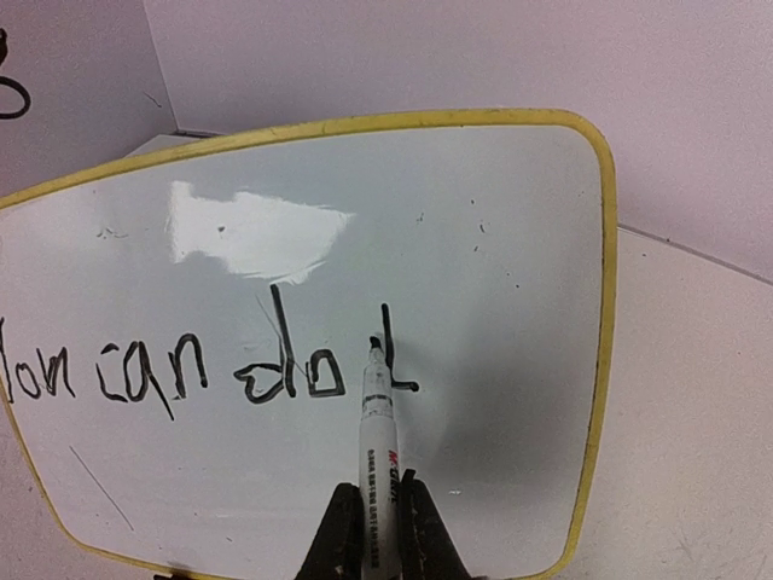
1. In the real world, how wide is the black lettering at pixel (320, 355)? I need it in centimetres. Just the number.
1.2
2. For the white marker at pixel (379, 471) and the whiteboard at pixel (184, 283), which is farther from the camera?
whiteboard
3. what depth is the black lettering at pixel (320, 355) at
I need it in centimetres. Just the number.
13.8
